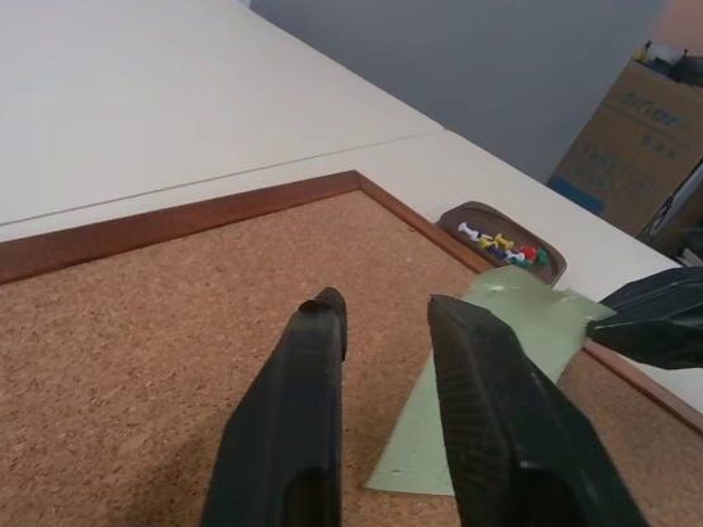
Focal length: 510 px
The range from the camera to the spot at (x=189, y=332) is 6.6in.
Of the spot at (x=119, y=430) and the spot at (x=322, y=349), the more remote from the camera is the spot at (x=119, y=430).
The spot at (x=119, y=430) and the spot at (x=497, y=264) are 9.6in apart.
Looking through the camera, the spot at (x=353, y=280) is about 9.2in away.
